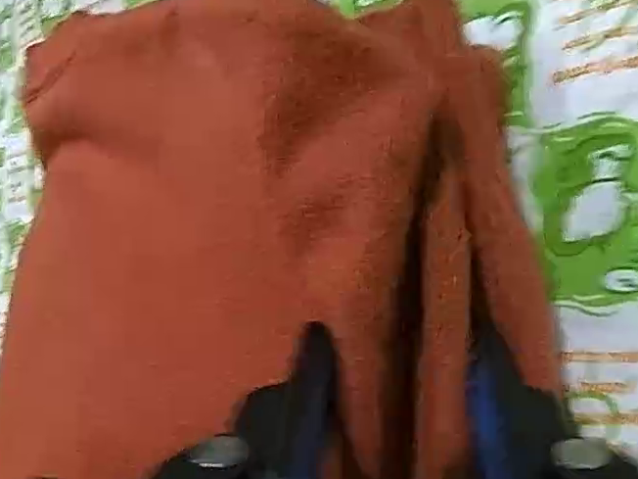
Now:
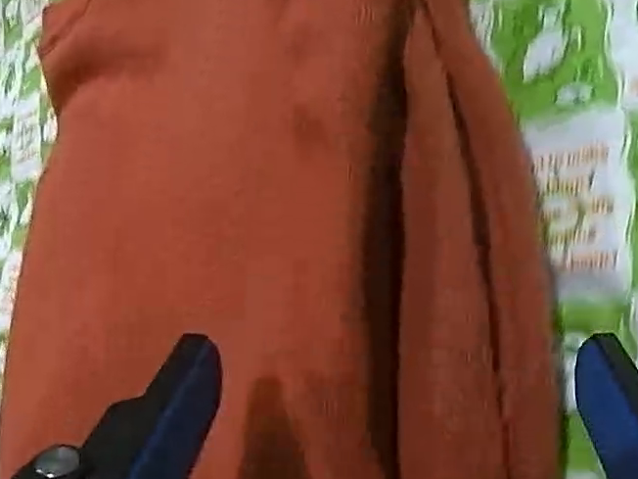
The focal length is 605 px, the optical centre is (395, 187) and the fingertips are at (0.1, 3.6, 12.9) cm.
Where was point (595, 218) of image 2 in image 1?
[631, 431]
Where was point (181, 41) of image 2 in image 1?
[171, 124]
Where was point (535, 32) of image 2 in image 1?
[586, 182]
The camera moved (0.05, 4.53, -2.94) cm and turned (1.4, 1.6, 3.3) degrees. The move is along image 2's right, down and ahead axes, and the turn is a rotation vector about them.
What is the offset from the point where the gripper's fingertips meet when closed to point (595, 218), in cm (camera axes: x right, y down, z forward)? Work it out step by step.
Same point in image 1: (631, 431)
Lens distortion: too large to triangulate
Estimated depth ≈ 14.8 cm
Right of the camera ≈ 5.1 cm
Down from the camera ≈ 0.8 cm
From the fingertips = (right, down, depth) − fingertips = (5.1, 0.8, 14.8) − (0.1, 3.6, 12.9) = (5.0, -2.8, 1.9) cm
Between the fingers? no
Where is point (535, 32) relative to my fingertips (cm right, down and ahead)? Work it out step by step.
Same point in image 1: (586, 182)
Lens distortion: small
Corrected for the turn = (586, 182) rotated by (-1.4, -1.6, -3.3) degrees = (567, 186)
Shift in y = 186 − 32 = 154 px
Pixels from centre = 186 − 187 = -1 px
Depth = (focal length × move down − pixels from centre × move ahead) ÷ shift = (605 × 4.53 − (-1) × (-2.94)) ÷ 154 = (2740.65 − 2.94) ÷ 154 = 2737.71 ÷ 154 = 17.8 cm
Right of the camera ≈ 4.3 cm
Down from the camera ≈ -4.7 cm
From the fingertips = (right, down, depth) − fingertips = (4.3, -4.7, 17.8) − (0.1, 3.6, 12.9) = (4.2, -8.3, 4.9) cm
Between the fingers? no
